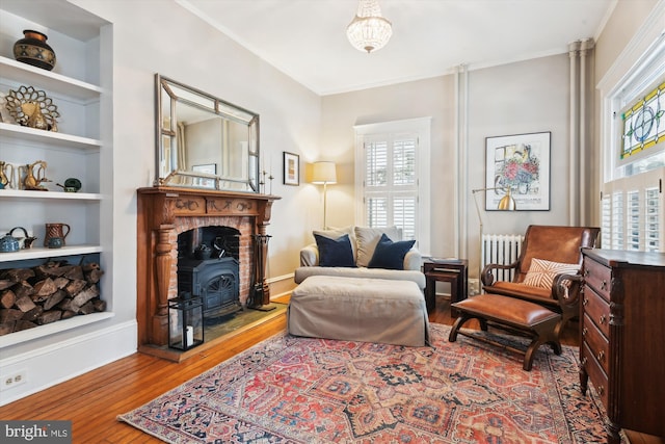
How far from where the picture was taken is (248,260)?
3.81m

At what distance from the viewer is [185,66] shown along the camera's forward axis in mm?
3066

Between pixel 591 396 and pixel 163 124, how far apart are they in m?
3.61

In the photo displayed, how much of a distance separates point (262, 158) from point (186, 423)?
2.96 metres

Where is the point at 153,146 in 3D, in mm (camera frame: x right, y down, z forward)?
(-1487, -629, 2785)

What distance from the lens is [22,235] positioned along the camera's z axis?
2324mm

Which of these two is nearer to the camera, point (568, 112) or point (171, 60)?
point (171, 60)

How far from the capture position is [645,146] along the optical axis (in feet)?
8.10

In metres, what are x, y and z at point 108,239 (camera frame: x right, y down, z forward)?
(-1.68, 0.13, 2.52)

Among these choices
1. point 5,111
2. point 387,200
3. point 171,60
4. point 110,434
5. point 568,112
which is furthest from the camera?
point 387,200

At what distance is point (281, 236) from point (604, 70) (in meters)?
3.92

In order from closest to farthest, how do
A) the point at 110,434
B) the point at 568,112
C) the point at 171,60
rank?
the point at 110,434 < the point at 171,60 < the point at 568,112

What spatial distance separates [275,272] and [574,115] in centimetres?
396

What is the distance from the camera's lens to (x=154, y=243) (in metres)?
2.74

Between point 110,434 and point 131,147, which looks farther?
point 131,147

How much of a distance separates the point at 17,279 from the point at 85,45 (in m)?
1.84

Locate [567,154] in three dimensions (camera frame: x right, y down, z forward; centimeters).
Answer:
(271, -78, 387)

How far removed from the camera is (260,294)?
376 cm

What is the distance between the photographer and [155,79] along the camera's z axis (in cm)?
279

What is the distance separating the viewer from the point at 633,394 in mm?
1427

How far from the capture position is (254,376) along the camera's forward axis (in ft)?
7.39

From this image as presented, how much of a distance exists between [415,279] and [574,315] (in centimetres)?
128

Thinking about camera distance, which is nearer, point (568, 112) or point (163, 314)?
point (163, 314)
